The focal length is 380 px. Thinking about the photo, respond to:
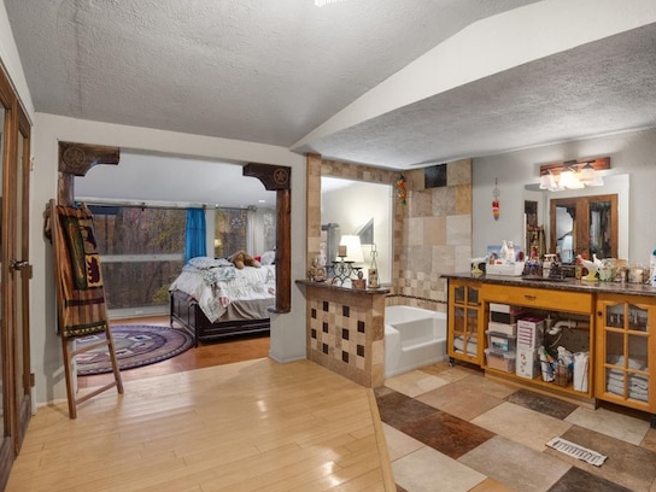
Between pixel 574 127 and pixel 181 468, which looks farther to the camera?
pixel 574 127

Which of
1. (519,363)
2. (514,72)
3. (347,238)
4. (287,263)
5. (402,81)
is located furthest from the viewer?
(347,238)

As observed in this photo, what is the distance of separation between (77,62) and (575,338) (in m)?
4.05

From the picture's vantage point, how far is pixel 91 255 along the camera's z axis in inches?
117

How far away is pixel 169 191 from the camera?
612cm

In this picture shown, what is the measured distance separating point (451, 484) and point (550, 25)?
228 cm

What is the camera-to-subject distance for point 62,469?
81.5 inches

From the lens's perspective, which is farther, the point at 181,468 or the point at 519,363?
the point at 519,363

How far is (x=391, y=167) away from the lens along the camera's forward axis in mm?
4627

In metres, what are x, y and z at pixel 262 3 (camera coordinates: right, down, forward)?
(-0.33, -1.21, 1.91)

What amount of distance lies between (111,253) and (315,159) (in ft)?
15.7

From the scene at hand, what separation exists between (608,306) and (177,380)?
3.43 metres

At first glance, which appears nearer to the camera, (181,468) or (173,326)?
(181,468)

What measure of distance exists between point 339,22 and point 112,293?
6364 millimetres

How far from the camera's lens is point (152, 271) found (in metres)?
7.12

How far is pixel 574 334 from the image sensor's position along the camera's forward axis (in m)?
3.14

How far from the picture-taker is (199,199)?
689 cm

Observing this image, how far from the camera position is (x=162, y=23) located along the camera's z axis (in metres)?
2.00

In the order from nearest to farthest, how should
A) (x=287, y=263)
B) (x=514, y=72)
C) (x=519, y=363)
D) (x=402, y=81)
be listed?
1. (x=514, y=72)
2. (x=402, y=81)
3. (x=519, y=363)
4. (x=287, y=263)

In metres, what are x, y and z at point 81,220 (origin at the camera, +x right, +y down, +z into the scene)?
(-1.86, -0.20, 2.94)

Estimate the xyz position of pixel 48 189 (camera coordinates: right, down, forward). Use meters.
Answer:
(-2.02, -0.41, 2.83)

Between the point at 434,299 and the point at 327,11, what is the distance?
11.1 ft

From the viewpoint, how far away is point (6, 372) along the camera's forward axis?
2.00 meters
